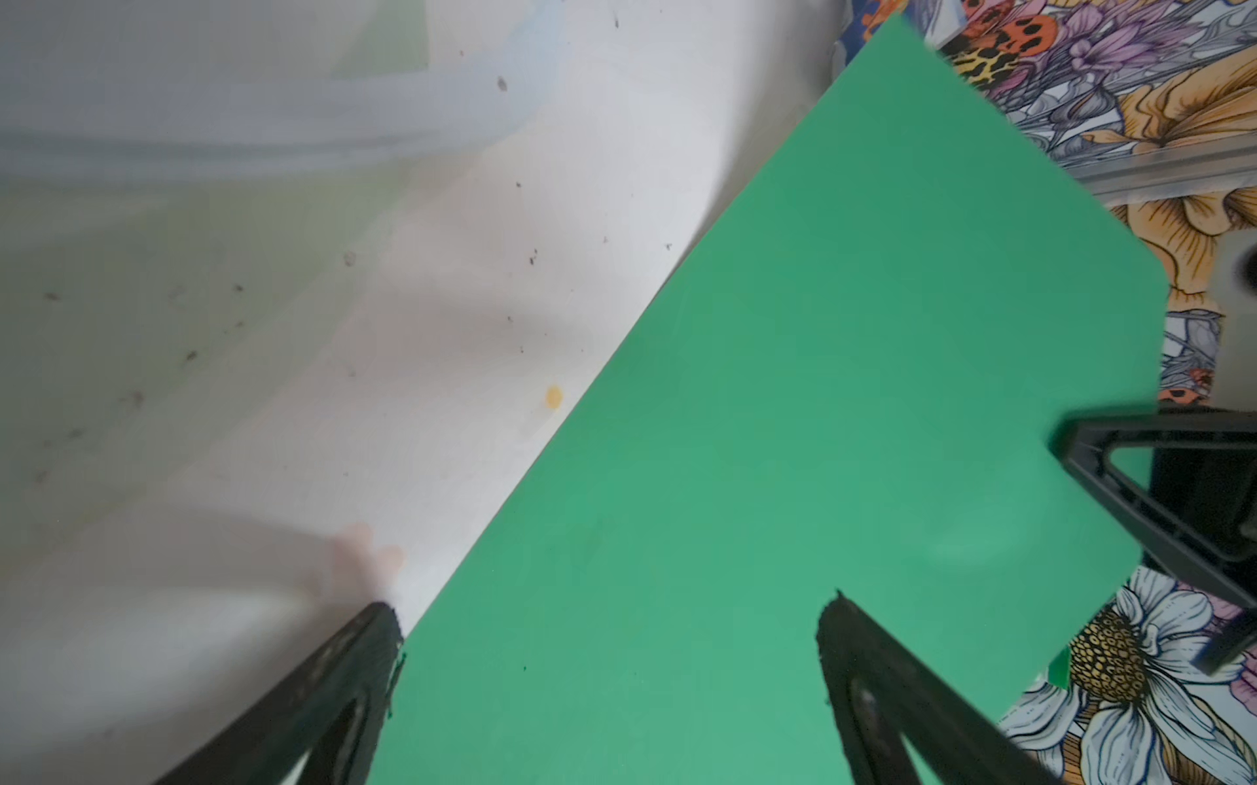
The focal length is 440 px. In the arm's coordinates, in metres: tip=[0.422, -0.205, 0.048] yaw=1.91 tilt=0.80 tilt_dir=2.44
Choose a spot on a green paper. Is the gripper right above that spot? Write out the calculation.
Green paper: at (816, 407)
Spot straight below the gripper: (524, 560)
Gap right in the picture ≈ 0.101 m
Gap up in the picture ≈ 0.034 m
Picture right, in the arm's axes = (cos(yaw), sin(yaw)) = (cos(1.91), sin(1.91)) = (-0.333, 0.943)
Picture up, in the arm's axes = (-sin(yaw), cos(yaw)) = (-0.943, -0.333)
Move = gap right * picture right + gap up * picture up = 0.101 * (-0.333, 0.943) + 0.034 * (-0.943, -0.333) = (-0.066, 0.084) m
New position = tip + move = (0.422, -0.205) + (-0.066, 0.084) = (0.356, -0.121) m
Distance to move = sqrt((-0.066)^2 + 0.084^2) = 0.107 m
Lined up (within 0.02 m)? 0.107 >= 0.02, so no
